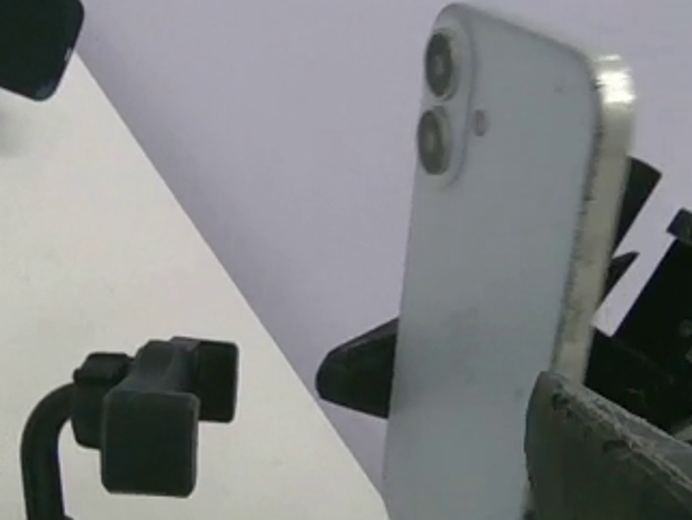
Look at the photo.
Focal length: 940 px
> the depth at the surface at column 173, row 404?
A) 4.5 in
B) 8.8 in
B
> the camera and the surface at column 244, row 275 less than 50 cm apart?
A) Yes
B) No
B
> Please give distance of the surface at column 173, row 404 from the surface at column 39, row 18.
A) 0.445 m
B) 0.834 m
A
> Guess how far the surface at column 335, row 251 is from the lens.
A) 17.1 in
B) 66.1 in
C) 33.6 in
C
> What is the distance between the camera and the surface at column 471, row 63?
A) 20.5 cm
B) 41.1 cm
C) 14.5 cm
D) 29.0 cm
A
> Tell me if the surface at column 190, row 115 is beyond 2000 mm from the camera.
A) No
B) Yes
A
